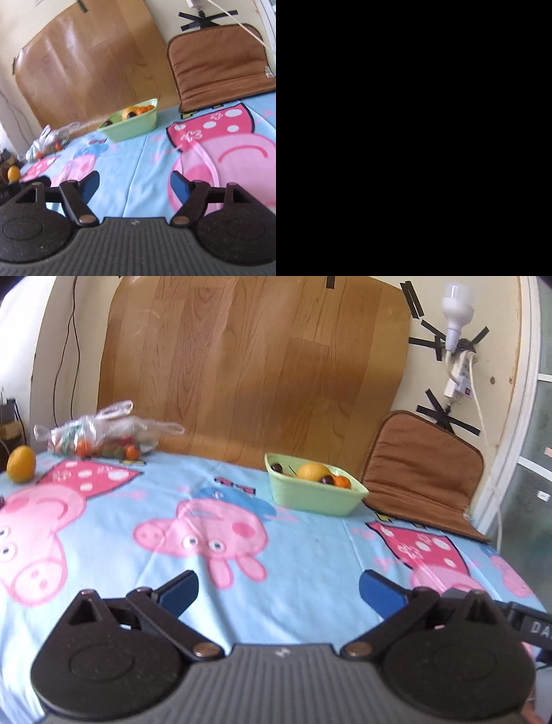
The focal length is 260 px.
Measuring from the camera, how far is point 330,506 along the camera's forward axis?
1.359 feet

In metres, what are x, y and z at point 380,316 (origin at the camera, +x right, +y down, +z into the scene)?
(0.228, -0.457, 0.436)

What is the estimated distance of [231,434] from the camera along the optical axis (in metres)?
0.589

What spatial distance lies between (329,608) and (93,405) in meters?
0.770

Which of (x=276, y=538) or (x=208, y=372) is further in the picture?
(x=208, y=372)

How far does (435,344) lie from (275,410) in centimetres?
45.7

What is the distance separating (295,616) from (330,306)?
605 mm

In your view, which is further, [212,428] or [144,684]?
[212,428]

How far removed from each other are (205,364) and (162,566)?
487 mm

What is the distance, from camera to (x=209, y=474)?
1.558 ft

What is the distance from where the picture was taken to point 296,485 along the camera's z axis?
1.266 feet

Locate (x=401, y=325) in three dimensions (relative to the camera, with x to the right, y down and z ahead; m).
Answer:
(0.282, -0.445, 0.441)

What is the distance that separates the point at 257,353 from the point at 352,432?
0.955 feet

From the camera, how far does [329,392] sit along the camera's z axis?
0.528m

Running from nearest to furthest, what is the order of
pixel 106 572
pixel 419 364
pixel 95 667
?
pixel 95 667, pixel 106 572, pixel 419 364

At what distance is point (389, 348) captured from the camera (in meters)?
0.460

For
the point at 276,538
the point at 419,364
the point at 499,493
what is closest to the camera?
the point at 276,538

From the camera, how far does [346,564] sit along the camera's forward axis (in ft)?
1.008

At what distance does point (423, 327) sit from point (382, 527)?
52.3 cm

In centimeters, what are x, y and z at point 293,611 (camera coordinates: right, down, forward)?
(1.0, 9.0, 22.4)

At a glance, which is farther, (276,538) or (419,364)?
(419,364)

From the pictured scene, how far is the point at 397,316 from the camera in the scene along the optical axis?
0.433 meters

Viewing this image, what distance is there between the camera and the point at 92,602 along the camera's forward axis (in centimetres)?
7.2
